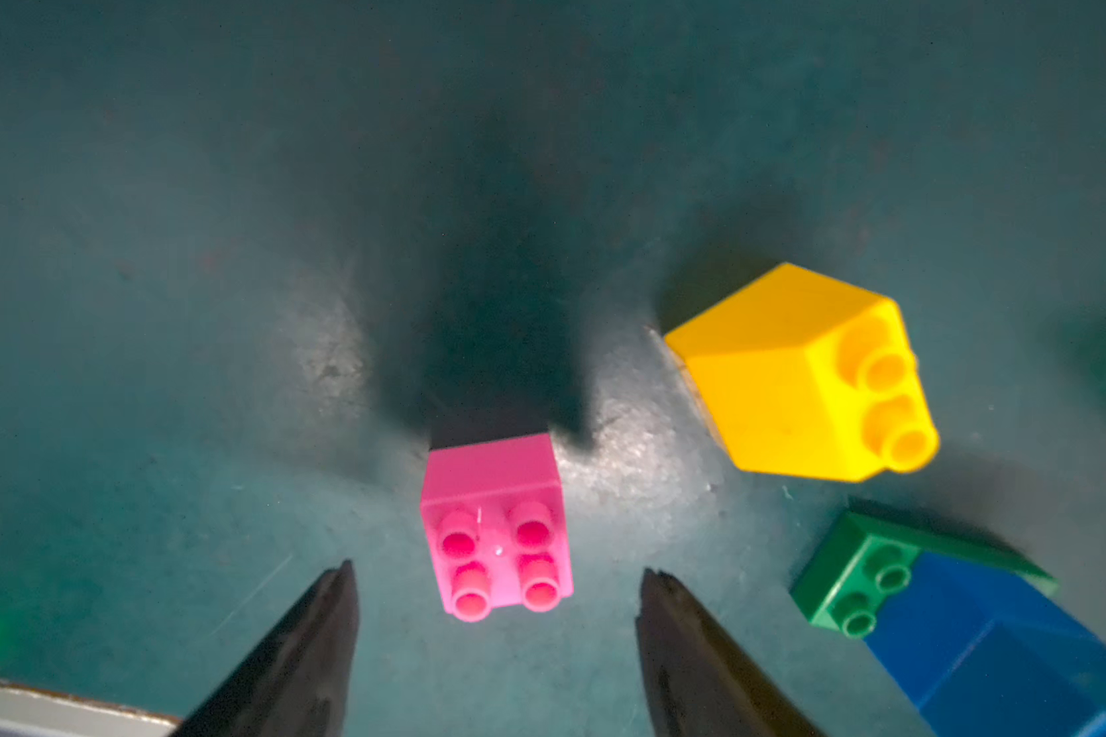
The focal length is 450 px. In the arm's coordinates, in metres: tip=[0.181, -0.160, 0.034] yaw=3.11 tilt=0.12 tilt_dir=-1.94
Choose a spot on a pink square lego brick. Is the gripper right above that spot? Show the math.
Pink square lego brick: pixel (490, 506)
Spot straight below the gripper: (500, 578)
Error right in the picture ≈ -0.002 m
Error up in the picture ≈ 0.016 m
Picture right, in the arm's axes = (cos(yaw), sin(yaw)) = (cos(3.11), sin(3.11)) = (-1.000, 0.032)
Picture up, in the arm's axes = (-sin(yaw), cos(yaw)) = (-0.032, -1.000)
Move = error right * picture right + error up * picture up = -0.002 * (-1.000, 0.032) + 0.016 * (-0.032, -1.000) = (0.001, -0.016) m
Target = tip + move = (0.181, -0.160) + (0.001, -0.016) = (0.182, -0.176) m
Length of the move = sqrt(0.001^2 + (-0.016)^2) = 0.016 m
Lined up (within 0.02 m)? 0.016 < 0.02, so yes
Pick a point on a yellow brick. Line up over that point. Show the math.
Yellow brick: pixel (800, 360)
Spot straight below the gripper: (500, 578)
Error right in the picture ≈ 0.054 m
Error up in the picture ≈ 0.050 m
Picture right, in the arm's axes = (cos(yaw), sin(yaw)) = (cos(3.11), sin(3.11)) = (-1.000, 0.032)
Picture up, in the arm's axes = (-sin(yaw), cos(yaw)) = (-0.032, -1.000)
Move = error right * picture right + error up * picture up = 0.054 * (-1.000, 0.032) + 0.050 * (-0.032, -1.000) = (-0.056, -0.048) m
Target = tip + move = (0.181, -0.160) + (-0.056, -0.048) = (0.125, -0.208) m
Length of the move = sqrt((-0.056)^2 + (-0.048)^2) = 0.074 m
Lined up before moving (within 0.02 m)? 0.074 >= 0.02, so no
